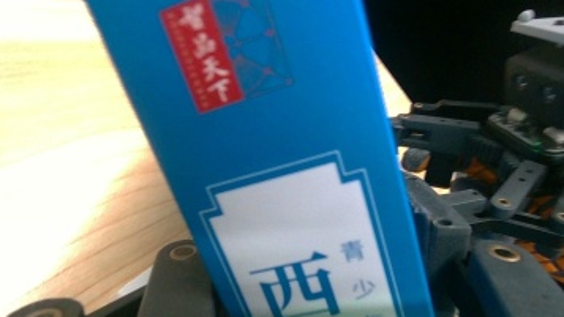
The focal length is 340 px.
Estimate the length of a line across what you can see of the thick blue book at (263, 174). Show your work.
Real size ≈ 3.4 cm
Opposite edges: (175, 196), (394, 144)
Apparent size = sqrt((394 - 175)^2 + (196 - 144)^2) = 225 px
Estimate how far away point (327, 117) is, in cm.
4.9
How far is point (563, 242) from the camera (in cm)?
13.9
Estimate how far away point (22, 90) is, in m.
0.148
